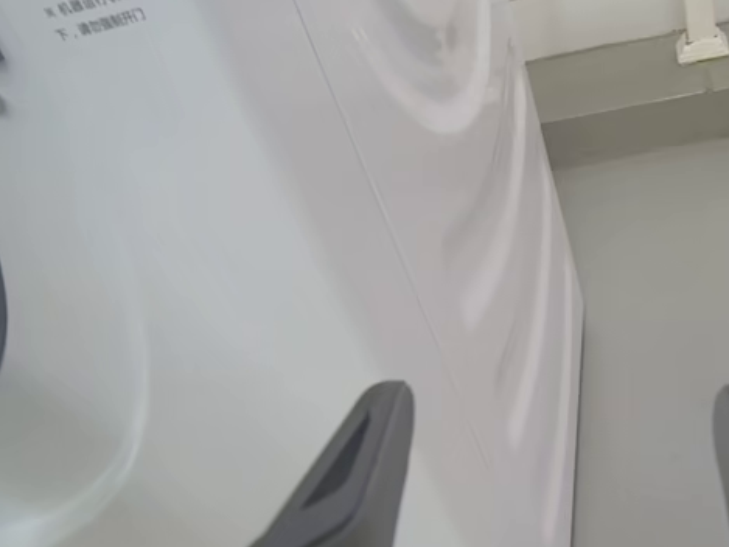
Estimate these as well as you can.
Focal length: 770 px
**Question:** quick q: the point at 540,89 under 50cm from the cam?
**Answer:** nope

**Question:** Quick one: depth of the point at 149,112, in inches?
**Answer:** Somewhere near 9.6in.

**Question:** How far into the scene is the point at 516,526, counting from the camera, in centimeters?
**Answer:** It's 40.9cm away.

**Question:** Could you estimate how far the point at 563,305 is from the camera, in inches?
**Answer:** The point at 563,305 sits about 25.0in away.

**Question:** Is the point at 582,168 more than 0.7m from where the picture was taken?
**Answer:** yep

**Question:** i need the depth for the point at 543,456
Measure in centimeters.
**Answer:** Estimated at 48.7cm.

